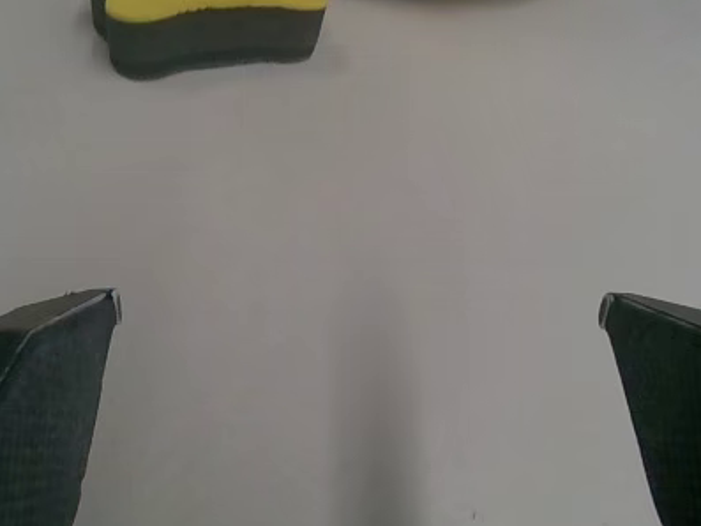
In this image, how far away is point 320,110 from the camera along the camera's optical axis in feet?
0.745

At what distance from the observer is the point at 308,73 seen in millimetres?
236

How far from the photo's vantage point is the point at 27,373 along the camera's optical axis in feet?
0.222

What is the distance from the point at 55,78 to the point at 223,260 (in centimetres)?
8.5

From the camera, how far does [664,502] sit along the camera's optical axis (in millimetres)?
85

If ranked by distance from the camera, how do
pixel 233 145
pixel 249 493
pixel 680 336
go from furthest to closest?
pixel 233 145, pixel 249 493, pixel 680 336

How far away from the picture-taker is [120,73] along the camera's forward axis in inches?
8.47

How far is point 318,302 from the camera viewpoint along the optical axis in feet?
0.595

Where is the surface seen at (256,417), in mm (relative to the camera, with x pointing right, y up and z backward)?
(-22, -36, -159)

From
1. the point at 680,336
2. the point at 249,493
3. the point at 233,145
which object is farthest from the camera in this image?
the point at 233,145

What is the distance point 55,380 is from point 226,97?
0.160 metres

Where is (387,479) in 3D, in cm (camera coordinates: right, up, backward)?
(0.8, -4.9, -15.7)

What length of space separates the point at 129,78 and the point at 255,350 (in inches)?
4.09

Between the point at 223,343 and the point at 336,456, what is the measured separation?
38mm

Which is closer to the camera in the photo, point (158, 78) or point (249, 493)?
point (249, 493)

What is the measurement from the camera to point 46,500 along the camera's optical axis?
71mm

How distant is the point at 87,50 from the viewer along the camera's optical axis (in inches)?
8.74

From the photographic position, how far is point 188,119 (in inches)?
8.37

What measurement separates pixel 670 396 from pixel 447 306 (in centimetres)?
10.4

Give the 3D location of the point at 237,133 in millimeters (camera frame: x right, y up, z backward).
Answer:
(-35, 39, -213)

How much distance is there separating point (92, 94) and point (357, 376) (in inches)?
4.70

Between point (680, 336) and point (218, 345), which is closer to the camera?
point (680, 336)

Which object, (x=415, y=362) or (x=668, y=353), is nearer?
(x=668, y=353)
